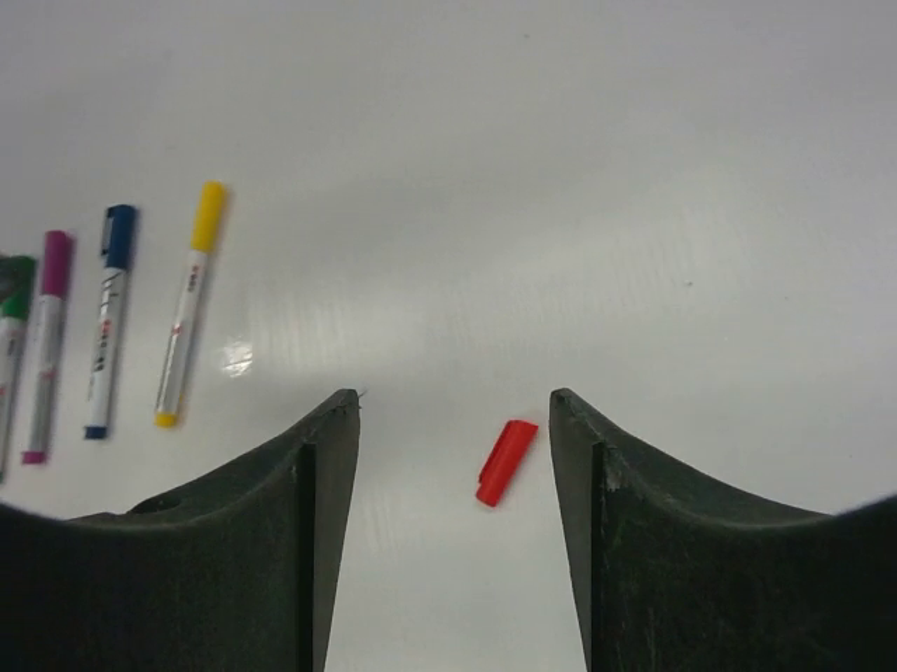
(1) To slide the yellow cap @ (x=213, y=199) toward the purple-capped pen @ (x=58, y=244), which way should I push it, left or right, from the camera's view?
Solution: left
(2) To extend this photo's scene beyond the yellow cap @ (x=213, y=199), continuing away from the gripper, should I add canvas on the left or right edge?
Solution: left
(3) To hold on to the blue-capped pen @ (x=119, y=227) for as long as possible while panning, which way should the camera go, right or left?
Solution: left
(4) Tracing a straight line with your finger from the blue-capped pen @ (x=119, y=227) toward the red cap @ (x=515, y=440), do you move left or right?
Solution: right
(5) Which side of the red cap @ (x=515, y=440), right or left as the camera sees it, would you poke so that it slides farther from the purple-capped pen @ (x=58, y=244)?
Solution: left
